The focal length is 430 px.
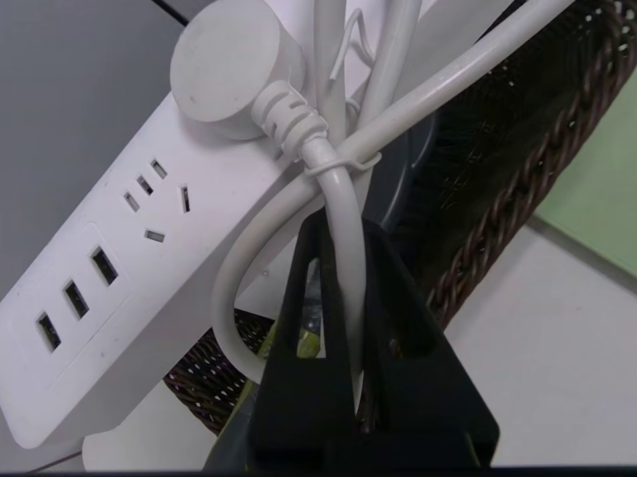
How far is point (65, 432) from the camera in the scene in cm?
13.4

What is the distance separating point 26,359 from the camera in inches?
5.37

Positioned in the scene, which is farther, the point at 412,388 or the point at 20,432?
the point at 20,432

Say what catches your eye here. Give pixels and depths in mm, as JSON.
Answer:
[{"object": "power strip", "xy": [117, 264], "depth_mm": 124}]

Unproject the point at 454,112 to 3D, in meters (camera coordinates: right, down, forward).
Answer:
(0.093, -0.087, 0.297)

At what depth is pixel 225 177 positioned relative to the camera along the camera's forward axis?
0.114 meters

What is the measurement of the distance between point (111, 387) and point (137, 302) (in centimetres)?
3.2

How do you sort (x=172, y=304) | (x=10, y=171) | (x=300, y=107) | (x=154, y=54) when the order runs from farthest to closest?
1. (x=154, y=54)
2. (x=10, y=171)
3. (x=172, y=304)
4. (x=300, y=107)

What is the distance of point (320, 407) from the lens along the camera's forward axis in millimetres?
67

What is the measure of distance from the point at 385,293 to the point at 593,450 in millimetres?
243

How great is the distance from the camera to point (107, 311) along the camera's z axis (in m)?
0.123

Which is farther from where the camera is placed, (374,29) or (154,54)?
(154,54)

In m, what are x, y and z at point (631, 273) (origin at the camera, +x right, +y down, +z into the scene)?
(0.183, 0.020, 0.252)

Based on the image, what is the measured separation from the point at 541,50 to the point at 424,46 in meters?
0.160

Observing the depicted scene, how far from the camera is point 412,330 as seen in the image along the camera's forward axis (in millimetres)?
88

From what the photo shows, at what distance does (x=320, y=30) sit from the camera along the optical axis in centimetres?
9.8

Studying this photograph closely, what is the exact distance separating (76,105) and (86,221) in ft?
0.406

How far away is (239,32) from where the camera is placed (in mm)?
100
